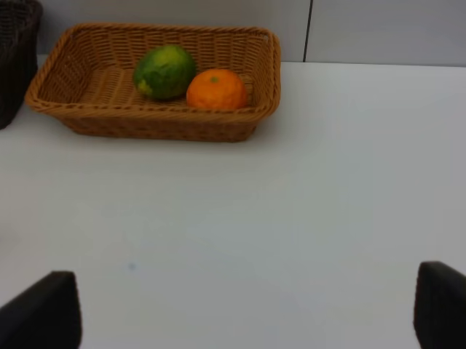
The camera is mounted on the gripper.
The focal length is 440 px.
How big is the tan basket near (146, 123) along its longest side? Report lengths in centimetres. Answer in JSON.
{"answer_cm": 29.9}
How far off is the tan basket near (146, 123) from whoever took this picture? Report lengths in centimetres. Answer in JSON.
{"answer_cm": 52.3}
